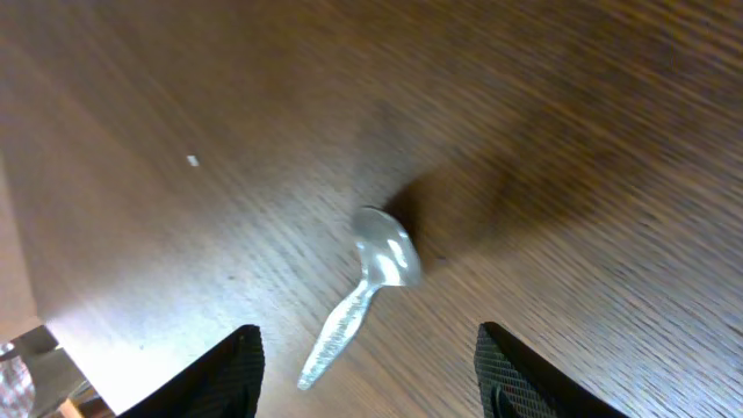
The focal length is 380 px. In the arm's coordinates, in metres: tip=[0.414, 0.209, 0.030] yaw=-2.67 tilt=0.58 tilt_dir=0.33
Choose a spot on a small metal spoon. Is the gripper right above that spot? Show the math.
Small metal spoon: pixel (390, 261)
Where the gripper would land: (430, 279)
Error right in the image ≈ -0.013 m
Error up in the image ≈ 0.005 m
Image right, in the arm's axes = (cos(yaw), sin(yaw)) = (cos(-2.67), sin(-2.67)) = (-0.891, -0.454)
Image up, in the arm's axes = (-sin(yaw), cos(yaw)) = (0.454, -0.891)
Move = error right * image right + error up * image up = -0.013 * (-0.891, -0.454) + 0.005 * (0.454, -0.891) = (0.014, 0.001) m
Goal = tip + move = (0.414, 0.209) + (0.014, 0.001) = (0.428, 0.210) m
Length of the move = sqrt(0.014^2 + 0.001^2) = 0.014 m
Lined up (within 0.02 m)? 0.014 < 0.02, so yes
